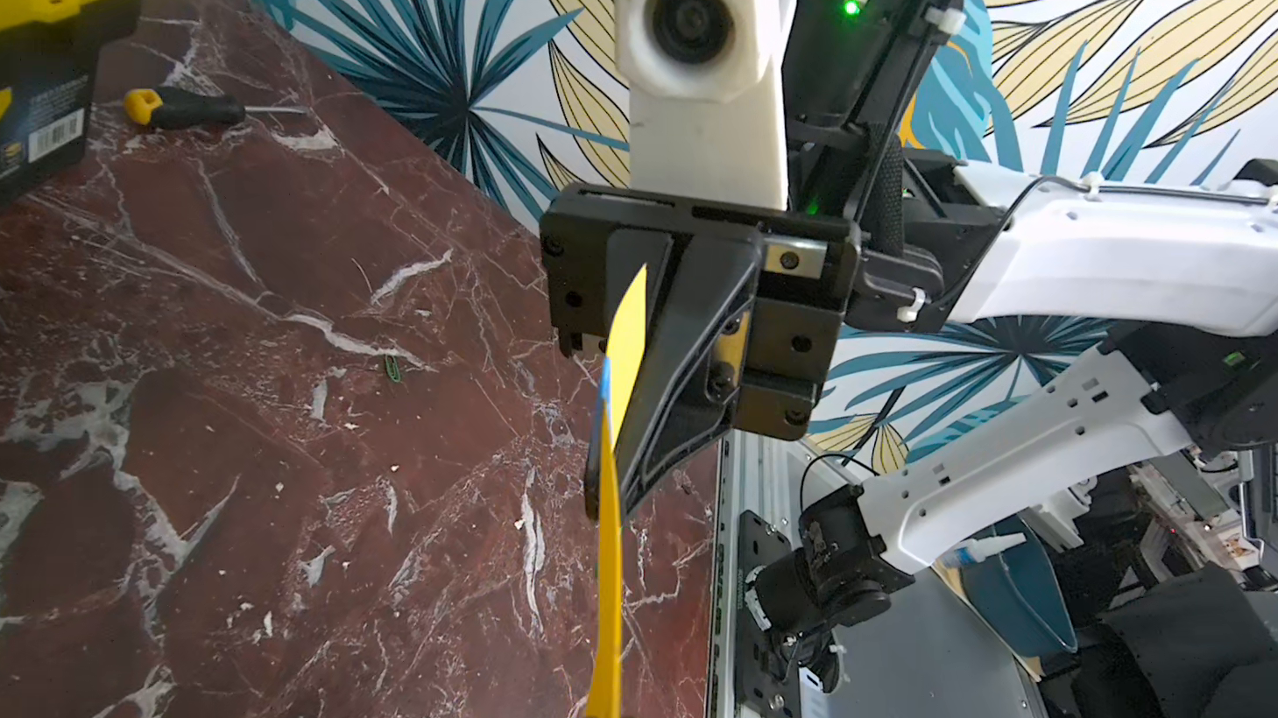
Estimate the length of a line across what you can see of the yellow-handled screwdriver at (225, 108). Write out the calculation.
Physical span ≈ 15.8 cm
Edges: (124, 108), (304, 108)
Span in pixels = 304 − 124 = 180 px
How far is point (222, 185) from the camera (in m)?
0.455
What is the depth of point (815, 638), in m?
0.544
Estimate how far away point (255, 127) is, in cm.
51.2
